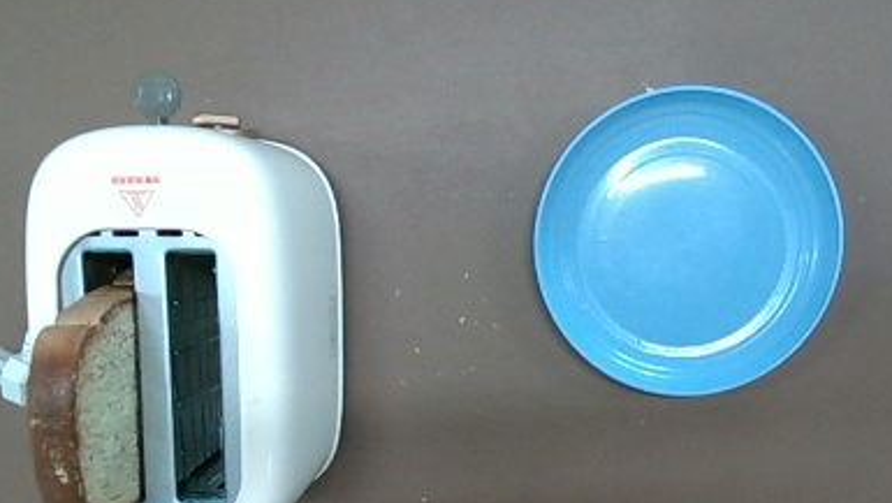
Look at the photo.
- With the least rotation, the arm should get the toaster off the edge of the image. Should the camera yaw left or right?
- right
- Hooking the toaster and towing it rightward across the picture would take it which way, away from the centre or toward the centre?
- toward the centre
